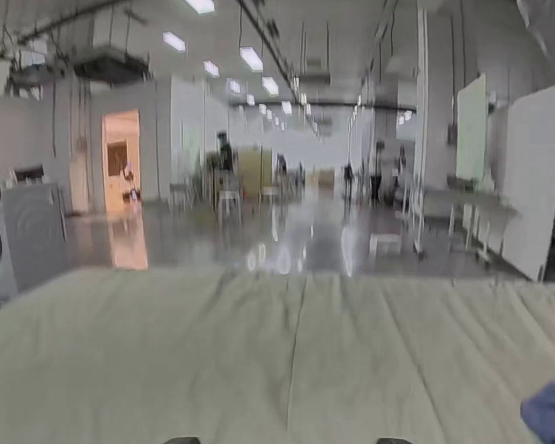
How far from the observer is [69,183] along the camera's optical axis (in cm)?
645.5

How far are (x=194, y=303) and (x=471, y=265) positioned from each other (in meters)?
3.085

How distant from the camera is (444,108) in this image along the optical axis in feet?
17.527

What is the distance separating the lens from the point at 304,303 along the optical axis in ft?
2.554

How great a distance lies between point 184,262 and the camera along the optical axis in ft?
10.177

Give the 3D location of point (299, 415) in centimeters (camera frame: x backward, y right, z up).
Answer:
(-38.6, 2.9, -25.7)

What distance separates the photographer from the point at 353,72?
7257mm

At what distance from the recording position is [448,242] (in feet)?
13.277

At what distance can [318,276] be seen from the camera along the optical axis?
996mm

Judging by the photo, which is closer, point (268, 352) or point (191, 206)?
point (268, 352)

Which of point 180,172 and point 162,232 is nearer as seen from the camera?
point 162,232

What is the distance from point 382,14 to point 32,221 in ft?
23.409

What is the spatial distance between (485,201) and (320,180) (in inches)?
178.36

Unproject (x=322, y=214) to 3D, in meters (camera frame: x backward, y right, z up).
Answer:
(-5.731, 0.780, 0.141)

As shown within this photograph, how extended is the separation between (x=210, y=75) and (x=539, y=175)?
23.726ft

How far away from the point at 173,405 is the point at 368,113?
7.688 meters

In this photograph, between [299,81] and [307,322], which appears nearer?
[307,322]

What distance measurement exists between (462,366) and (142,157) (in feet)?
24.711

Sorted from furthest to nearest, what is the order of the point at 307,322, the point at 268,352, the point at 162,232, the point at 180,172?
the point at 180,172 > the point at 162,232 > the point at 307,322 > the point at 268,352

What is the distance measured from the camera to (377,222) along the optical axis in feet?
17.004

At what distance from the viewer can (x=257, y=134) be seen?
774.5 cm

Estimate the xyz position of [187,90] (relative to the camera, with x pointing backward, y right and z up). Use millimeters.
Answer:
(-7262, -2063, 3126)

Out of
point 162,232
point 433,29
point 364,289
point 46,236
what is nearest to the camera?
point 364,289
